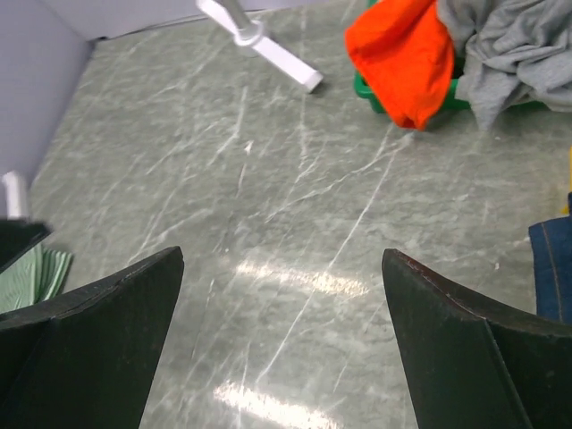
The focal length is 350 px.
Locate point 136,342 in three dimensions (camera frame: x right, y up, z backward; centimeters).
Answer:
(-4.8, -4.0, -10.7)

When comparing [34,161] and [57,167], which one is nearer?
[57,167]

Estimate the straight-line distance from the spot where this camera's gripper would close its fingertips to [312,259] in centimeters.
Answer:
29.4

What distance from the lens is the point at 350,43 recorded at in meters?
0.43

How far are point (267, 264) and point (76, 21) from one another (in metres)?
0.78

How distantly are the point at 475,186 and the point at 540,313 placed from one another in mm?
167

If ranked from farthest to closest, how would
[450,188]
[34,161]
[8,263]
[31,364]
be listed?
[34,161]
[450,188]
[8,263]
[31,364]

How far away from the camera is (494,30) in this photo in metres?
0.36

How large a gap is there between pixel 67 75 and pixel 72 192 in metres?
0.35

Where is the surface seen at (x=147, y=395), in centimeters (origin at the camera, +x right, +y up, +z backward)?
(-4.9, -6.1, -11.6)

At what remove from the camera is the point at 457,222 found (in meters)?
0.39

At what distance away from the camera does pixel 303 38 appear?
580 millimetres

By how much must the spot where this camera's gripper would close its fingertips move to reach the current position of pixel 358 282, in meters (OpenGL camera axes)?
(0.082, -0.063, -0.259)

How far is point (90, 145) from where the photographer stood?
0.69 metres

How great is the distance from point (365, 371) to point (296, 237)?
17.8 centimetres

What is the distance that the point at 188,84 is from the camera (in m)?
0.65

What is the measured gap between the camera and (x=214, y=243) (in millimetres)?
502

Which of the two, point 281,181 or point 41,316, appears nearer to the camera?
point 41,316

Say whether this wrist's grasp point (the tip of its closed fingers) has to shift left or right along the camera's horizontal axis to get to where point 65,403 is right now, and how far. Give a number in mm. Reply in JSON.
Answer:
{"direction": "left", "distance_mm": 44}

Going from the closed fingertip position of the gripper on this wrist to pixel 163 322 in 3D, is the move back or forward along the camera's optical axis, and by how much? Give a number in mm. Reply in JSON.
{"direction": "back", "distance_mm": 21}

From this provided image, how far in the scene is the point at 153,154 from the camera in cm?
61.6

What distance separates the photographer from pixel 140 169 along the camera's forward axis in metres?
0.61

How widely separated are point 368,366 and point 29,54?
2.961ft

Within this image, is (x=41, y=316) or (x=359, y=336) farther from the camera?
(x=359, y=336)

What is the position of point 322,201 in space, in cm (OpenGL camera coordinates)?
(3.9, 1.5, -46.3)

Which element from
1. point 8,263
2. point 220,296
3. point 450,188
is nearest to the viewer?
point 8,263

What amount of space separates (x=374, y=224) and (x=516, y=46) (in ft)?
0.76
